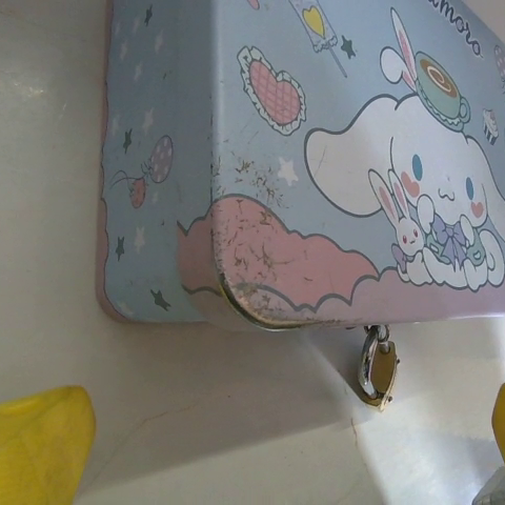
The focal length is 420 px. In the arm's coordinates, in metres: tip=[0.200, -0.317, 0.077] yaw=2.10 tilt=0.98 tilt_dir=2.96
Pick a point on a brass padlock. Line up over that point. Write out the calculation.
Brass padlock: at (377, 368)
Going straight down, the gripper lands at: (161, 388)
Offset right in the image ≈ 0.096 m
Offset up in the image ≈ 0.003 m
Image right, in the arm's axes = (cos(yaw), sin(yaw)) = (cos(2.10), sin(2.10)) = (-0.505, 0.863)
Image up, in the arm's axes = (-sin(yaw), cos(yaw)) = (-0.863, -0.505)
Move = offset right × image right + offset up × image up = 0.096 × (-0.505, 0.863) + 0.003 × (-0.863, -0.505) = (-0.051, 0.081) m
Target = tip + move = (0.200, -0.317) + (-0.051, 0.081) = (0.149, -0.236) m
Distance to move = √((-0.051)² + 0.081²) = 0.096 m
Already lined up (within 0.02 m)? 0.096 ≥ 0.02, so no
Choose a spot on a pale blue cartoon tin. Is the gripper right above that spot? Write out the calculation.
Pale blue cartoon tin: at (264, 157)
Going straight down, the gripper lands at: (161, 388)
Offset right in the image ≈ -0.018 m (as if seen from straight overhead; perspective puts the point's pixel right of the landing spot)
Offset up in the image ≈ 0.050 m
Image right, in the arm's axes = (cos(yaw), sin(yaw)) = (cos(2.10), sin(2.10)) = (-0.505, 0.863)
Image up, in the arm's axes = (-sin(yaw), cos(yaw)) = (-0.863, -0.505)
Move = offset right × image right + offset up × image up = -0.018 × (-0.505, 0.863) + 0.050 × (-0.863, -0.505) = (-0.034, -0.041) m
Target = tip + move = (0.200, -0.317) + (-0.034, -0.041) = (0.166, -0.358) m
Distance to move = √((-0.034)² + (-0.041)²) = 0.053 m
Lined up (within 0.02 m)? 0.053 ≥ 0.02, so no
